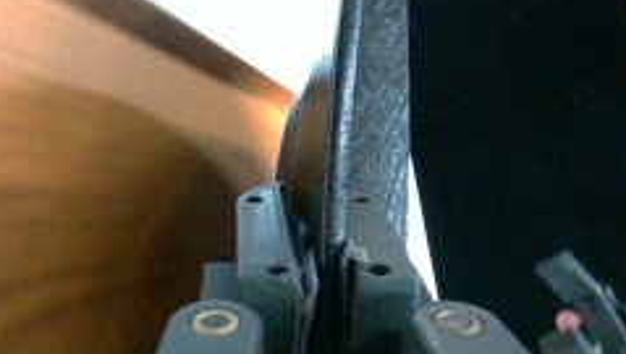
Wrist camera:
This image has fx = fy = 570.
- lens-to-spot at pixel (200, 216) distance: 21 centimeters
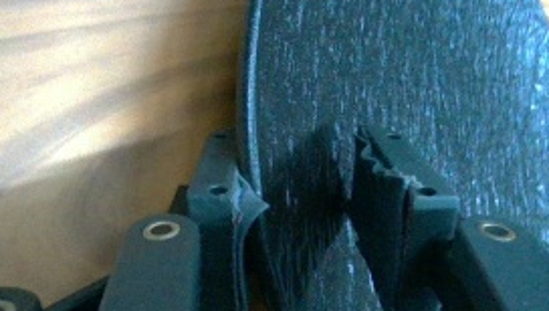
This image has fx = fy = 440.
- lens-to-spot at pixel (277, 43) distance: 9 centimeters
